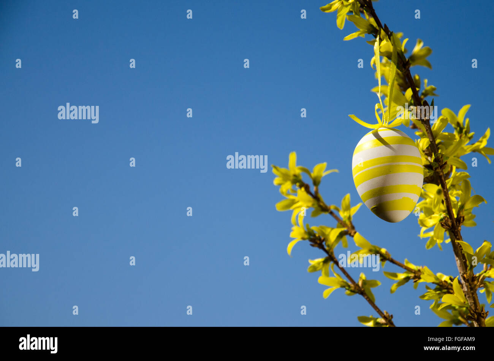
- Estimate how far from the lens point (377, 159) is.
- 251 mm
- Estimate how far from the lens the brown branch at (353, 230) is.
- 262 mm
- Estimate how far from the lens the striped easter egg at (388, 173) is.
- 248 mm
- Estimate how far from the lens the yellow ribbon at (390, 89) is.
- 255 mm
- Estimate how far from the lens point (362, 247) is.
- 272 mm
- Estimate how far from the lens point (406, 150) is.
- 249 mm
